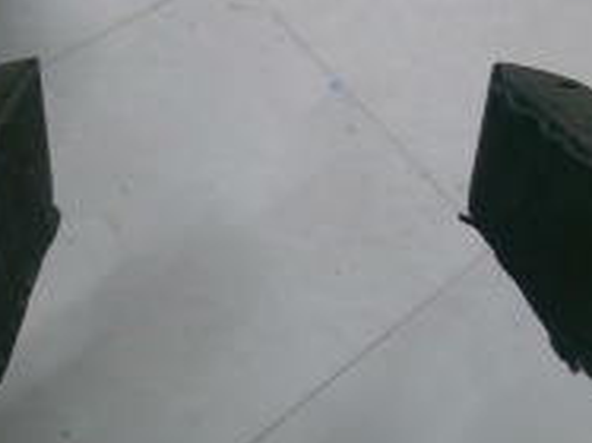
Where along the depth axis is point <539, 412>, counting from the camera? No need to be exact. approx. 140 mm
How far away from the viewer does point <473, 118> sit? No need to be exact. approx. 164 mm
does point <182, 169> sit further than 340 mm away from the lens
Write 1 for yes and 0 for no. 0
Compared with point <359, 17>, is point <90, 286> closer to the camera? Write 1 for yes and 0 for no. 1
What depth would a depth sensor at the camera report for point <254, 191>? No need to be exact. approx. 149 mm
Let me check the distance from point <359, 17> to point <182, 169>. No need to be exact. approx. 61 mm
